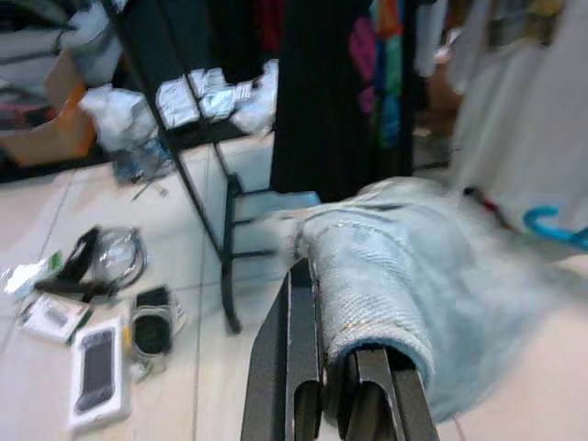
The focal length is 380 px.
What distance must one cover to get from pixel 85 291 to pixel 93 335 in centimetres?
13.5

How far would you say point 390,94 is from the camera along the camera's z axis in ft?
1.95

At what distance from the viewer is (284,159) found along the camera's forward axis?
0.58 metres

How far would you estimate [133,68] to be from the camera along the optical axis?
0.57 metres

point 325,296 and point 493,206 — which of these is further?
point 493,206

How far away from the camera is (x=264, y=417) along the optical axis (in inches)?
2.43

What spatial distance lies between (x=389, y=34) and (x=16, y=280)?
112.8 centimetres

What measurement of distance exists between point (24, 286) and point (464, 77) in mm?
1195

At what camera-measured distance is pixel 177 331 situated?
3.051 feet

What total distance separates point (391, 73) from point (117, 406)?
0.84 metres

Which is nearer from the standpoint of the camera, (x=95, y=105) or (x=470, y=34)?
(x=470, y=34)

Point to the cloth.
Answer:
(395,265)

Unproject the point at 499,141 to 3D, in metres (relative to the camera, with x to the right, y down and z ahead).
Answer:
(0.423, -0.166, 0.782)

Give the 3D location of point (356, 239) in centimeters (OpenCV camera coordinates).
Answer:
(1.6, 0.5, 10.4)

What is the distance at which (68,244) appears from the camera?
1.12 meters

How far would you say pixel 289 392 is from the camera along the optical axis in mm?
63

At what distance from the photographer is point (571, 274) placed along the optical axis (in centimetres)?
93.9
